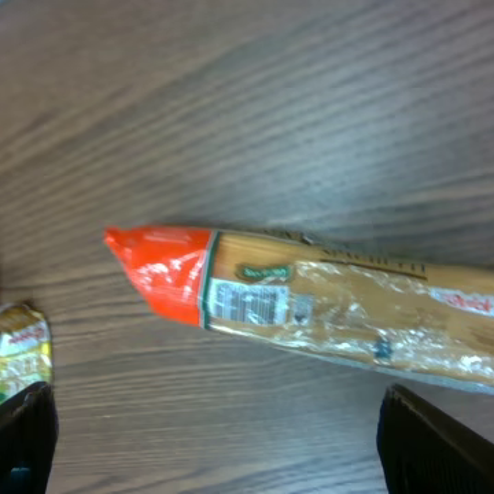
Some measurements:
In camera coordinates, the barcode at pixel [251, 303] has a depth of 0.248 m.
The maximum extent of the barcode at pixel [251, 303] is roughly 0.043 m.
